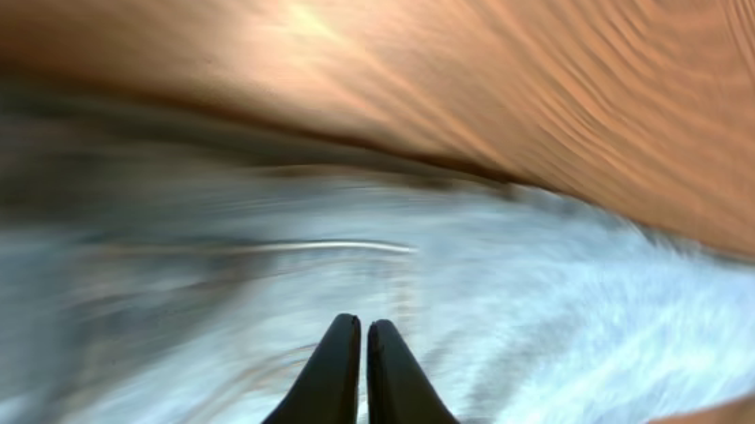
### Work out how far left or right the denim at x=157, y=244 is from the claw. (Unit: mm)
It comes to 73 millimetres to the left.

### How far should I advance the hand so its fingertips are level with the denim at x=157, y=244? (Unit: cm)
Approx. 5.8 centimetres.

